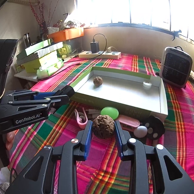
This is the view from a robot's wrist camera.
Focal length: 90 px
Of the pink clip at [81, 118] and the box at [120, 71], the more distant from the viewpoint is the box.
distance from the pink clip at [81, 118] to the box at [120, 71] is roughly 0.193 m
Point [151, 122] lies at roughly 0.144 m from the camera.
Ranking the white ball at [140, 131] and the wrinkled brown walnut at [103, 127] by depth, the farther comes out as the white ball.
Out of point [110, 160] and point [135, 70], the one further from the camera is point [135, 70].
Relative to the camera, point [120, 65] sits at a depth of 0.375 m.
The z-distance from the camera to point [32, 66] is 0.474 m.
